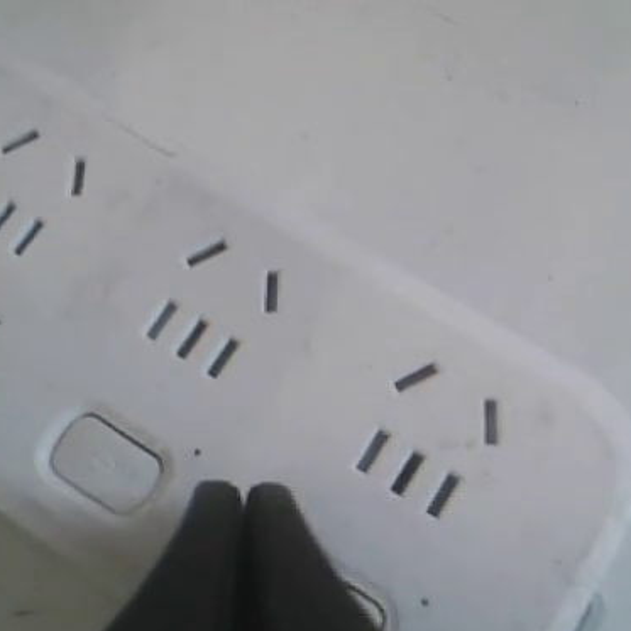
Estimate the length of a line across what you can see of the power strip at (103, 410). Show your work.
Real size ~ 6.0 cm
Opposite edges: (37, 531), (222, 195)
Apparent size = sqrt((222 - 37)**2 + (531 - 195)**2) = 384 px
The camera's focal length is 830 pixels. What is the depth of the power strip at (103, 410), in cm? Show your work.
Distance = focal length * real size / apparent size = 830 * 6.0 / 384 = 13.0 cm
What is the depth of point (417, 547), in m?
0.118
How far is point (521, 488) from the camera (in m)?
0.120
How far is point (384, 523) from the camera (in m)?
0.119
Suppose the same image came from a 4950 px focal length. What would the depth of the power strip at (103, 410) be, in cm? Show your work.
Distance = focal length * real size / apparent size = 4950 * 6.0 / 384 = 77.3 cm
